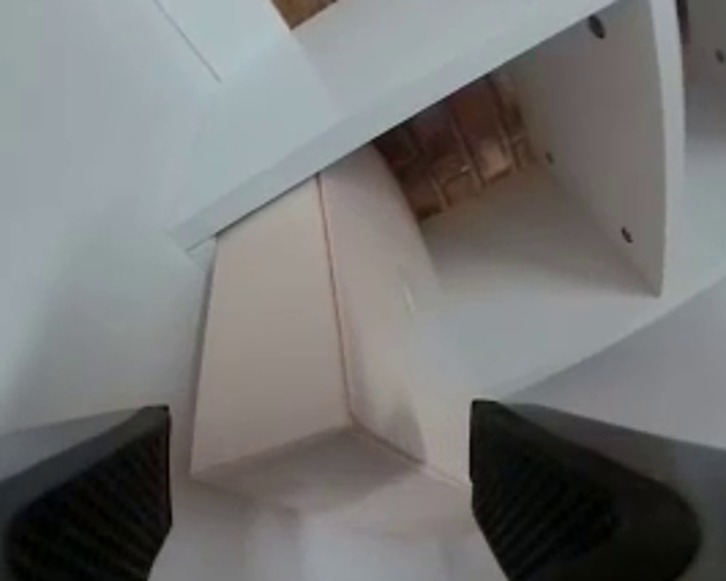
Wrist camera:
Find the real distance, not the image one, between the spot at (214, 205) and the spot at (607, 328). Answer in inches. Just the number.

12.1

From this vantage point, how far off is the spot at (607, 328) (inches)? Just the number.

12.4

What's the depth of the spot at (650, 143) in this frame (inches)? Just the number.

7.8

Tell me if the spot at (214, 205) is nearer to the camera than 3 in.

no

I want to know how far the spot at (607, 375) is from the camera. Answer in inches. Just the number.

16.5

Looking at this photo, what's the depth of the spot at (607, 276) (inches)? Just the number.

13.0

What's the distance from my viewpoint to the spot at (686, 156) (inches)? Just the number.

13.4

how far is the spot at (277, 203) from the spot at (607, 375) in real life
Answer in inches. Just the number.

16.0

